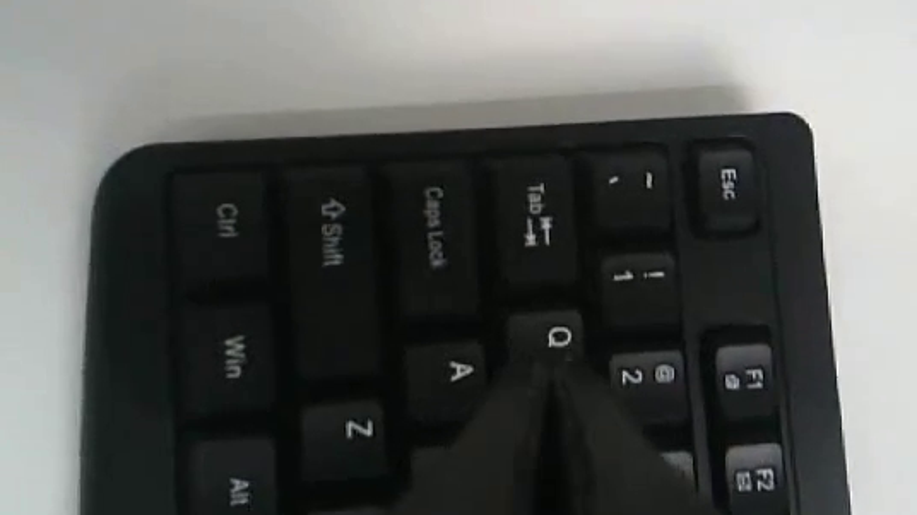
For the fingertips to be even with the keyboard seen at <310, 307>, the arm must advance 39 mm.
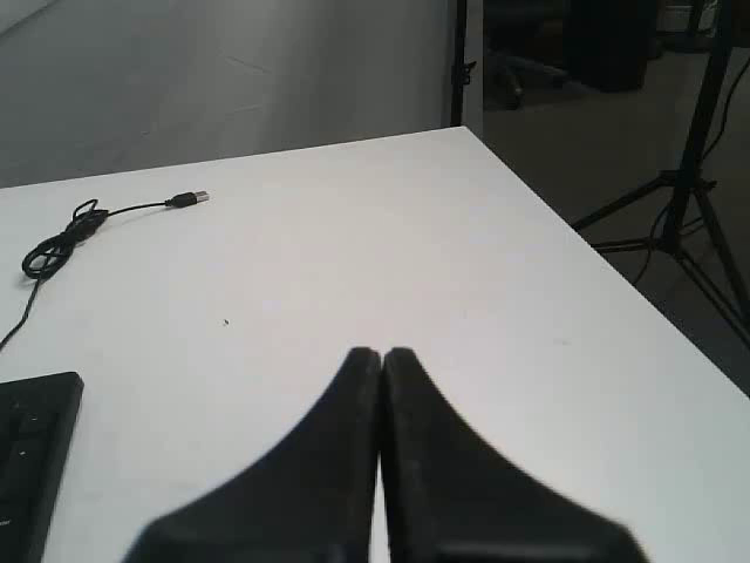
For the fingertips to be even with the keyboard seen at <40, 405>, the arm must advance 169 mm.
